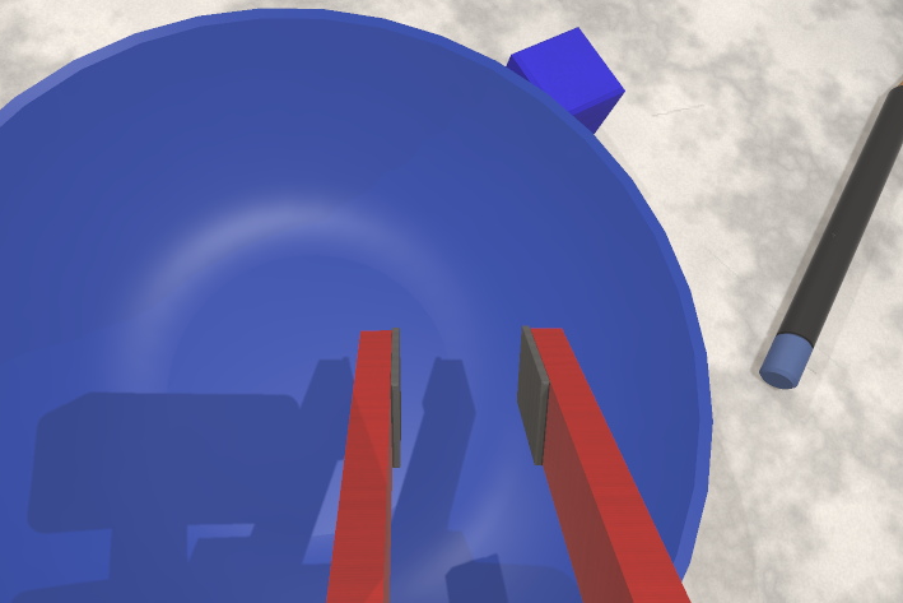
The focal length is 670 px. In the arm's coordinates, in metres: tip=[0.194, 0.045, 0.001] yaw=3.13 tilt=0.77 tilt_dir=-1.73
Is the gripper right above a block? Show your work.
Block: pixel (571, 75)
Where the gripper would land if lowered straight down: (422, 405)
Error right in the picture ≈ 0.041 m
Error up in the picture ≈ 0.089 m
Picture right, in the arm's axes = (cos(yaw), sin(yaw)) = (cos(3.13), sin(3.13)) = (-1.000, 0.012)
Picture up, in the arm's axes = (-sin(yaw), cos(yaw)) = (-0.012, -1.000)
Move = error right × picture right + error up × picture up = 0.041 × (-1.000, 0.012) + 0.089 × (-0.012, -1.000) = (-0.042, -0.089) m
New position = tip + move = (0.194, 0.045) + (-0.042, -0.089) = (0.152, -0.044) m
Length of the move = √((-0.042)² + (-0.089)²) = 0.098 m
Lined up (within 0.02 m)? 0.098 ≥ 0.02, so no
